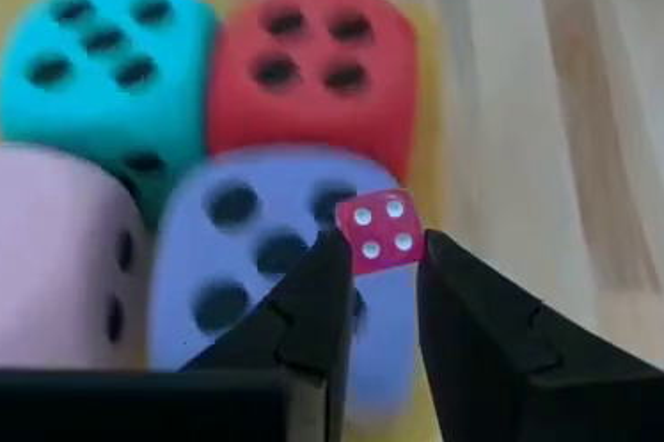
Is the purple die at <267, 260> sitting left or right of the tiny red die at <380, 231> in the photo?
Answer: left
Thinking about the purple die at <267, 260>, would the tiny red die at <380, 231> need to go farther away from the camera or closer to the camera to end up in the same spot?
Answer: farther
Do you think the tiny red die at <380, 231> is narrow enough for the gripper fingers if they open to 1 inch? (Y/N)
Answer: Y.
